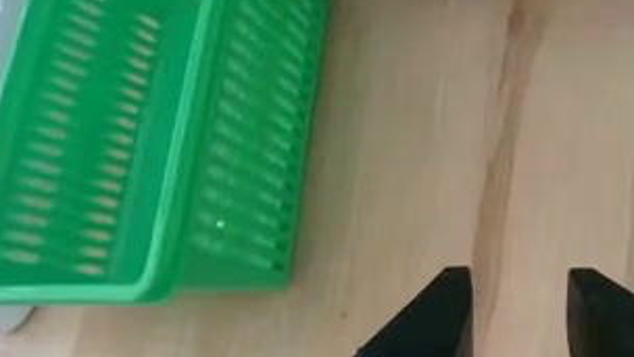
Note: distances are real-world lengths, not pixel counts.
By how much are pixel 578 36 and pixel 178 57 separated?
0.613ft

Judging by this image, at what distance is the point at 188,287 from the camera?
210 mm

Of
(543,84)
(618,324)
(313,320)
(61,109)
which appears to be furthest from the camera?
(61,109)

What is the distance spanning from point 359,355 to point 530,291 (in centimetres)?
13.0

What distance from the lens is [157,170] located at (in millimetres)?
312

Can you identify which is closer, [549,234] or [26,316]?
[549,234]

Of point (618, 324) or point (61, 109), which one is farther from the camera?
point (61, 109)

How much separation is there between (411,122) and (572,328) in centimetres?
15.3

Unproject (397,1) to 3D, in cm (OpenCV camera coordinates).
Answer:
(3.2, -6.9, 26.2)

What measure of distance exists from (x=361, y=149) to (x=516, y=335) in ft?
0.30

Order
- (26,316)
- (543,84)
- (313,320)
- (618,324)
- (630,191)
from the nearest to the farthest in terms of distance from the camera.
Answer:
1. (618,324)
2. (630,191)
3. (543,84)
4. (313,320)
5. (26,316)

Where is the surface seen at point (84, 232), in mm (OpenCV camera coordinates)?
(-91, 22, 295)

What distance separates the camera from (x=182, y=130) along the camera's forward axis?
208 mm

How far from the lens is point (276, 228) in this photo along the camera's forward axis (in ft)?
0.79

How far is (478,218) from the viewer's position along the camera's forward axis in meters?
0.21

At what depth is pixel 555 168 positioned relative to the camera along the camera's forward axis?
0.20m

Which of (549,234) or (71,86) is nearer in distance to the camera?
(549,234)

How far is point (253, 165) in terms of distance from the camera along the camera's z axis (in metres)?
0.23

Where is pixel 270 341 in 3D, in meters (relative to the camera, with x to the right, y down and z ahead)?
(-0.016, 0.059, 0.251)

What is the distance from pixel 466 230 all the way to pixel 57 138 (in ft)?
0.57

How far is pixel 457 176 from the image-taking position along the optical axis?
220mm

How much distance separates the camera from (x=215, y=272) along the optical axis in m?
0.22

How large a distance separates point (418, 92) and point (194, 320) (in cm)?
12.5
